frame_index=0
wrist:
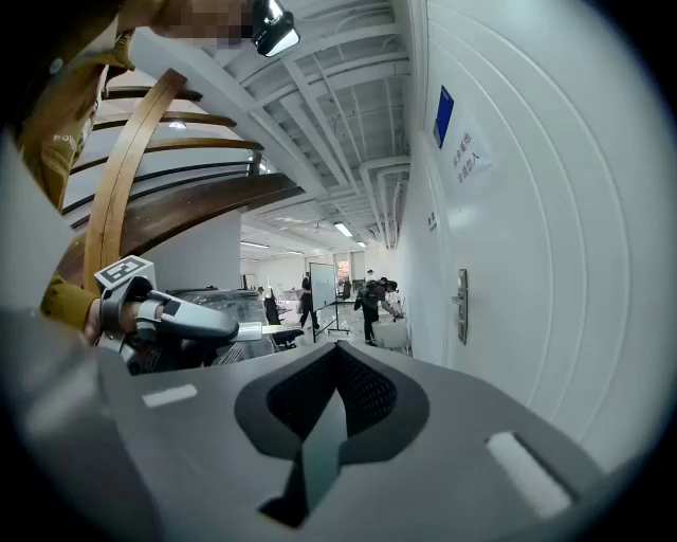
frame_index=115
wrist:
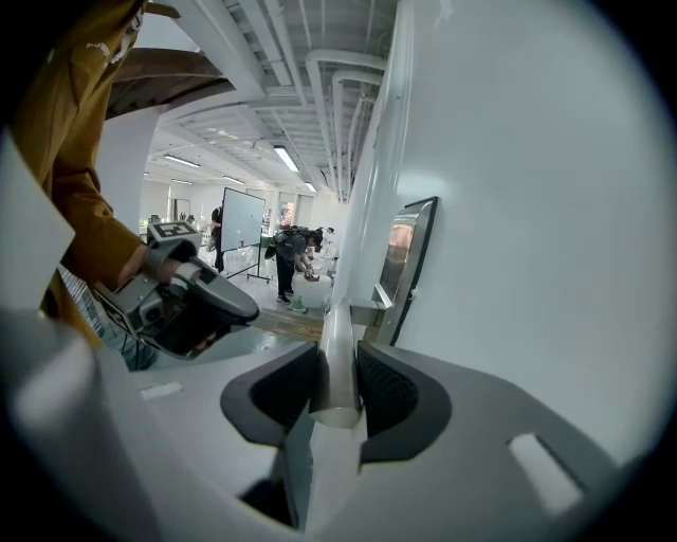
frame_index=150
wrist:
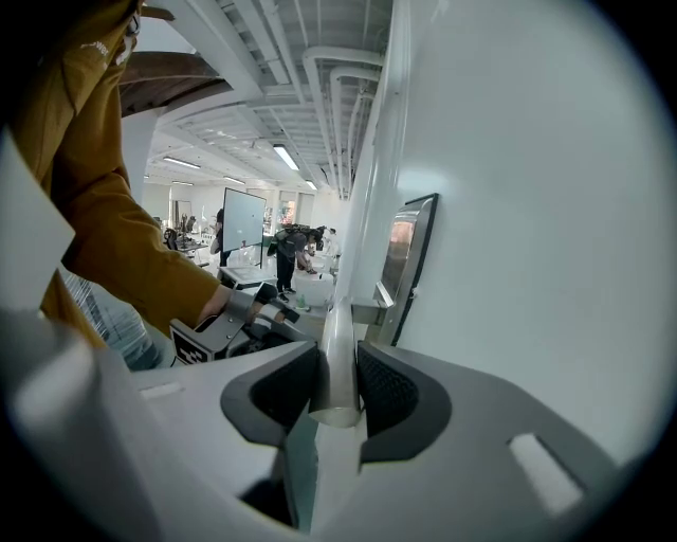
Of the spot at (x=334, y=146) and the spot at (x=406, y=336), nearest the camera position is the spot at (x=406, y=336).
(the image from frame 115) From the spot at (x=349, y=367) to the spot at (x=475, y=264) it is 0.09 meters.
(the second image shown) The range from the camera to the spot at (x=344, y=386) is 0.08 meters.
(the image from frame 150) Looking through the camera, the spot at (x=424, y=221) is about 0.12 meters away.
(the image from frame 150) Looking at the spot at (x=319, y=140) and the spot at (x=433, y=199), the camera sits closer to the spot at (x=433, y=199).
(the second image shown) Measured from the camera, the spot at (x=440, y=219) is 0.11 meters away.
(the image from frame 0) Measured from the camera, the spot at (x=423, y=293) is 1.57 meters away.
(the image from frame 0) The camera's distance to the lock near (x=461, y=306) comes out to 0.62 meters.
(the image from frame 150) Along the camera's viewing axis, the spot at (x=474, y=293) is 0.06 meters out.
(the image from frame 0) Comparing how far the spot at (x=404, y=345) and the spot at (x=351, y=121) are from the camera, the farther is the spot at (x=404, y=345).
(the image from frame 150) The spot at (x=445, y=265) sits 0.09 meters from the camera.
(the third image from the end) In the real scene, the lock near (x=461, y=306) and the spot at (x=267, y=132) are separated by 1.82 meters, point to point.
